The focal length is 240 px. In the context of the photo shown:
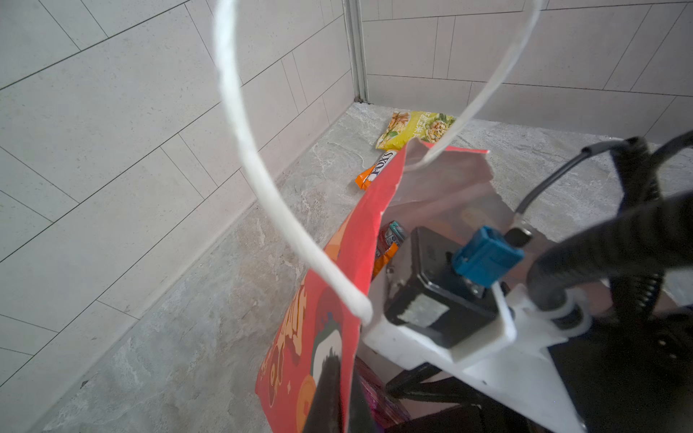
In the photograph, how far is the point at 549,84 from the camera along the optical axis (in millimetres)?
536

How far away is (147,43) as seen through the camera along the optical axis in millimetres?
366

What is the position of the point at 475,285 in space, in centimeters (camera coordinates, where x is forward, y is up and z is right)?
(9.0, -2.0, 5.2)

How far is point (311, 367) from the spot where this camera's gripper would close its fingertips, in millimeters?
32

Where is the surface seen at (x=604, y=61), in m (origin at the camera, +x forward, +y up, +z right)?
(0.466, 0.300, 0.518)

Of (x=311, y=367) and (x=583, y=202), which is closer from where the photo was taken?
(x=311, y=367)

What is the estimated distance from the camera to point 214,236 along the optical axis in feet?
1.747

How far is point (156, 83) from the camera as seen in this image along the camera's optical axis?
391 mm

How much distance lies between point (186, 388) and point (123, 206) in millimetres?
298

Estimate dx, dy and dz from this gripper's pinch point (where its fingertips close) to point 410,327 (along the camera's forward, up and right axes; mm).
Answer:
(3, 14, 31)

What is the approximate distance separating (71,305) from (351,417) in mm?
568

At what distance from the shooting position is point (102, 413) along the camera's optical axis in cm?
36.0

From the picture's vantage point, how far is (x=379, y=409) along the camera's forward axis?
280mm

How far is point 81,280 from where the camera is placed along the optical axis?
0.403 metres

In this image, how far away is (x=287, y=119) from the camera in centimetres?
61.0

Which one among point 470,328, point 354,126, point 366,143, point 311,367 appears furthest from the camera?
point 354,126

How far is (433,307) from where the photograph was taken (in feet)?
0.288

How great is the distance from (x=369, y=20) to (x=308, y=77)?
252 mm

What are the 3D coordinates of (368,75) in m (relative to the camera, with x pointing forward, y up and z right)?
(0.785, 0.464, 0.107)

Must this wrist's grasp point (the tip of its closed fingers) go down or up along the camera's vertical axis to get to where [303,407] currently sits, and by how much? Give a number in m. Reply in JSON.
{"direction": "down", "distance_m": 0.034}

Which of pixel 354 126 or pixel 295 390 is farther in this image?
pixel 354 126

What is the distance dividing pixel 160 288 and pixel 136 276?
4.5 centimetres

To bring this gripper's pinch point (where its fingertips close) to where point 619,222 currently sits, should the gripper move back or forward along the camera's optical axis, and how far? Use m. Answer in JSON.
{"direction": "back", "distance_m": 0.041}

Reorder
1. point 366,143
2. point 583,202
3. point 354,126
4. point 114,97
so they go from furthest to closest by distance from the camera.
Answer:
point 354,126, point 366,143, point 583,202, point 114,97

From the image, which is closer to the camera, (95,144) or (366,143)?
(95,144)

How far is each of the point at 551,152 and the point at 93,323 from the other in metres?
0.908

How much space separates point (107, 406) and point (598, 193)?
32.99 inches
